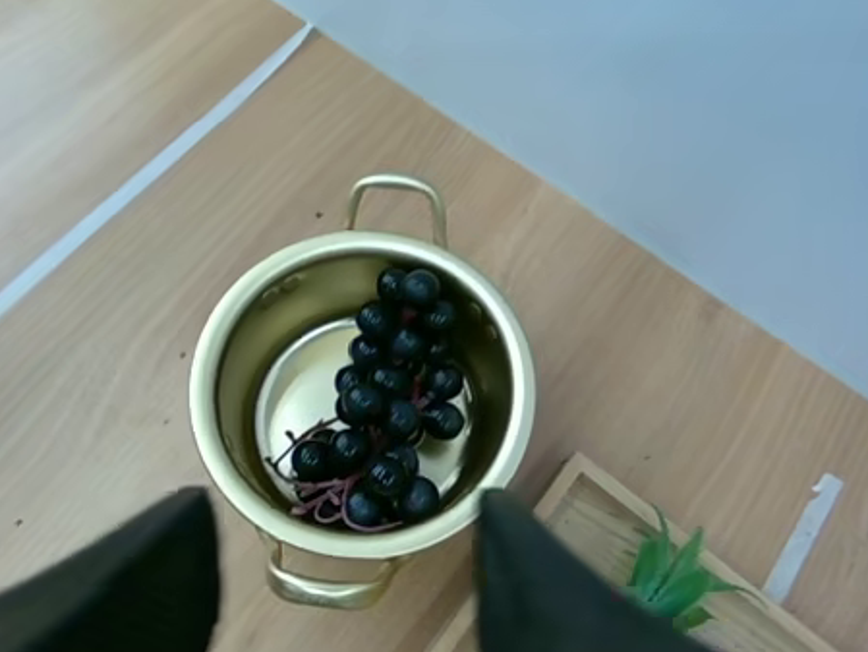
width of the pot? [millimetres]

164 millimeters

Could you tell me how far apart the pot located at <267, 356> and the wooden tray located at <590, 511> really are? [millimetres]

197 millimeters

